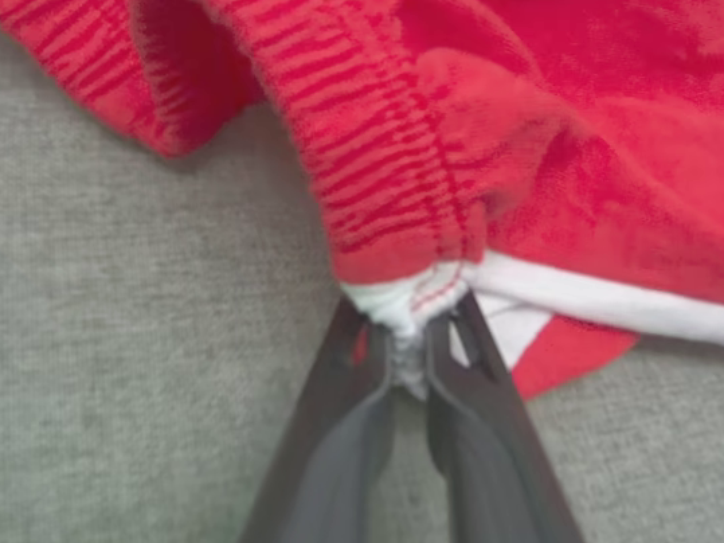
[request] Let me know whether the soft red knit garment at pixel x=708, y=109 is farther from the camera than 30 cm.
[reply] Nope.
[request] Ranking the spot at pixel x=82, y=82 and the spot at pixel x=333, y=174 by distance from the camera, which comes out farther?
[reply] spot at pixel x=82, y=82
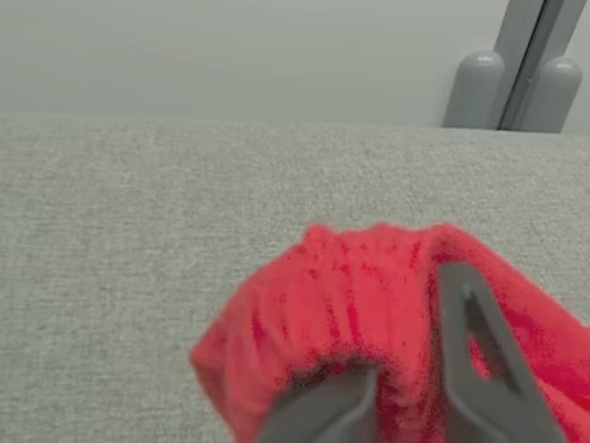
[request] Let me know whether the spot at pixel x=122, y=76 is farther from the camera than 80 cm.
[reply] Nope.
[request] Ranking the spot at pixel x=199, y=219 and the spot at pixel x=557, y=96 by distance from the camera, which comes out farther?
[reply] spot at pixel x=557, y=96
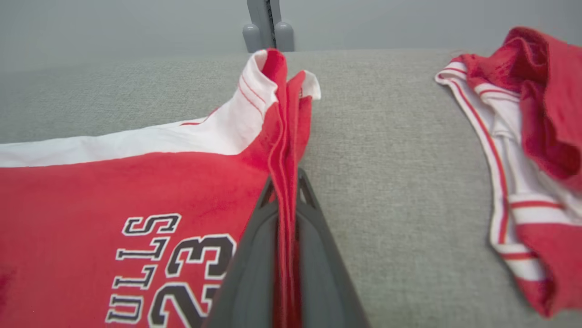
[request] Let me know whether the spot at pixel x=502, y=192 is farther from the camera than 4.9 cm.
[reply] Yep.
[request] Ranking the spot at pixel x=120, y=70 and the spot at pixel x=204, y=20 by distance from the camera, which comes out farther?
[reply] spot at pixel x=204, y=20
